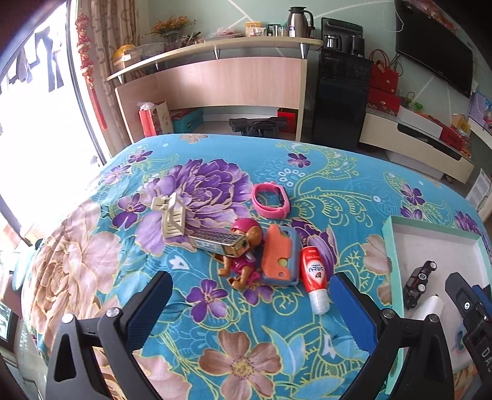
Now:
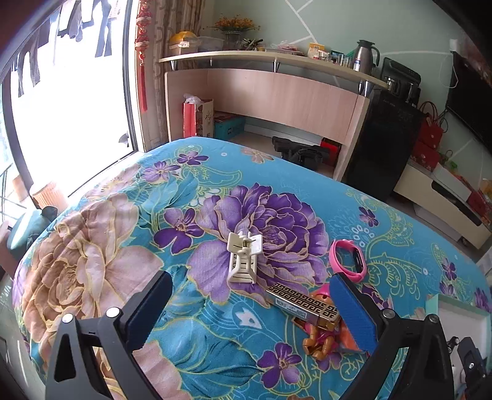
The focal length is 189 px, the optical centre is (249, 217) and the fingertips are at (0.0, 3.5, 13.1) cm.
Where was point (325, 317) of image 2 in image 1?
[225, 243]
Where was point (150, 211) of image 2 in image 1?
[108, 204]
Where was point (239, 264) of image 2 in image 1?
[162, 219]
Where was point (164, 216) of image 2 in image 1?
[117, 204]
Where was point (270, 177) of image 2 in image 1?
[203, 151]
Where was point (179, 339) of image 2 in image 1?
[130, 289]
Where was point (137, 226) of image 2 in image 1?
[100, 218]
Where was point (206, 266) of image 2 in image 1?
[148, 231]
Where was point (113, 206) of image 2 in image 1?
[82, 210]
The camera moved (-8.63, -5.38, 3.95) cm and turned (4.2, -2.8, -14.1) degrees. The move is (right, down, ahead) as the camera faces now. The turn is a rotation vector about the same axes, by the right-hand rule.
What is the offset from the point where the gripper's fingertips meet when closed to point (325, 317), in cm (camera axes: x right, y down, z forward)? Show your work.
In image 1: (225, 243)
Lens distortion: too large to triangulate
Depth by eye ≈ 13.7 cm
Right of the camera ≈ 6.5 cm
Down from the camera ≈ 8.7 cm
Offset = (right, down, depth) - fingertips = (6.5, 8.7, 13.7) - (0.0, 3.5, 13.1) = (6.5, 5.2, 0.6) cm
Is that point where the fingertips would close? no
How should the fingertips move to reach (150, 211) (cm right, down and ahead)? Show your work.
In image 1: (108, 204)
Lens distortion: too large to triangulate
Depth by eye ≈ 24.4 cm
Right of the camera ≈ -14.2 cm
Down from the camera ≈ -0.8 cm
Offset = (right, down, depth) - fingertips = (-14.2, -0.8, 24.4) - (0.0, 3.5, 13.1) = (-14.2, -4.3, 11.3) cm
Is that point where the fingertips would close? no
